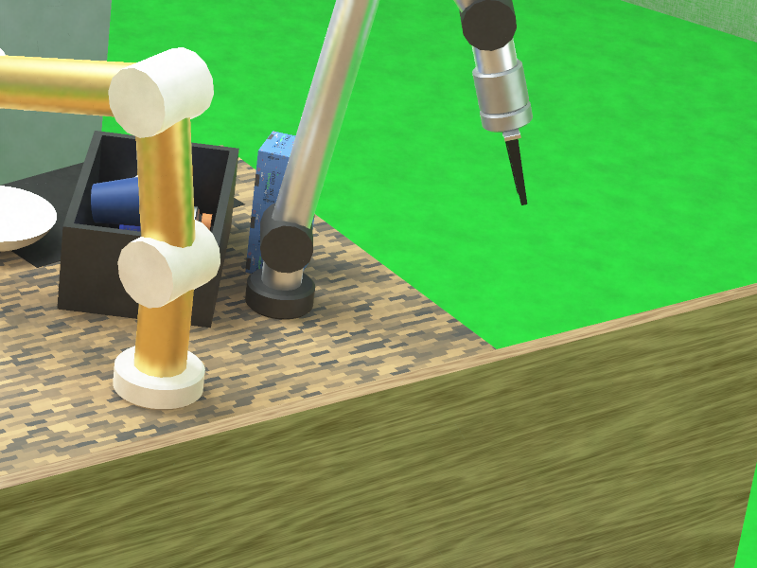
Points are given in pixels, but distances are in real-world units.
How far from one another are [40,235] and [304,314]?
14.58 inches

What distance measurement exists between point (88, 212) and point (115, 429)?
475 mm

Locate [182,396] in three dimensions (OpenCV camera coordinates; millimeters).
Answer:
(-239, 137, 3201)

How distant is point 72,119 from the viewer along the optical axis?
13.686 feet

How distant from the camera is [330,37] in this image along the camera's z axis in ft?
10.794

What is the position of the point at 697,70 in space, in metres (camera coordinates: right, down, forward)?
(0.759, -0.507, 6.249)

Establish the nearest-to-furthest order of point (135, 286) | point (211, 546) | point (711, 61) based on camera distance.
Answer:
1. point (211, 546)
2. point (135, 286)
3. point (711, 61)

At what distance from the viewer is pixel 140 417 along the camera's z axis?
125.31 inches

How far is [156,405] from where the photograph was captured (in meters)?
3.196

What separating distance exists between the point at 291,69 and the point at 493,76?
2677mm

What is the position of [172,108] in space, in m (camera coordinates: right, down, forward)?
(-0.238, -0.203, 3.041)

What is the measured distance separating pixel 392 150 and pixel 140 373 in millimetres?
2487

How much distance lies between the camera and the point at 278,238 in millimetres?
3394

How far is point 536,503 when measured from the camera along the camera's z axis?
2880 millimetres

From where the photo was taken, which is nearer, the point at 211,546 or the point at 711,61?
the point at 211,546

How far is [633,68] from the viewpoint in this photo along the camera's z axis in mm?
6212

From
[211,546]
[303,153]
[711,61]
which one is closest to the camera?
[211,546]

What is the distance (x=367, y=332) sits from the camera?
11.289 ft

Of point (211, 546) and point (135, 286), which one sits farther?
point (135, 286)

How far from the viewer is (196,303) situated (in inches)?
133.28

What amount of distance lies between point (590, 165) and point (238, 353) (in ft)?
8.046

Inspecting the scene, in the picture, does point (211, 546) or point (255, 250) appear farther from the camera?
point (255, 250)

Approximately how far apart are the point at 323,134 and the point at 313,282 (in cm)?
23.3
